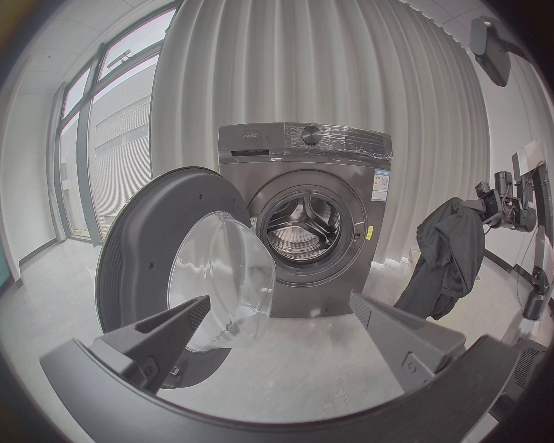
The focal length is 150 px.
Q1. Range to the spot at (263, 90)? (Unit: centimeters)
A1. The range from the camera to the spot at (263, 90) is 69.5 cm.

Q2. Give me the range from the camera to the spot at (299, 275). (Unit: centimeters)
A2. From the lens, the spot at (299, 275) is about 58.1 cm away.

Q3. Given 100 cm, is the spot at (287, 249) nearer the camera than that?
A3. yes

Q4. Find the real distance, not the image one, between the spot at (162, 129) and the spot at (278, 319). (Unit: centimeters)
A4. distance from the spot at (162, 129) to the spot at (278, 319) is roughly 130.6 cm

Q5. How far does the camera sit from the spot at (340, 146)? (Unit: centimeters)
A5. The distance from the camera to the spot at (340, 146) is 40.7 cm.

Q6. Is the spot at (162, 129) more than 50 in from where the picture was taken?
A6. no

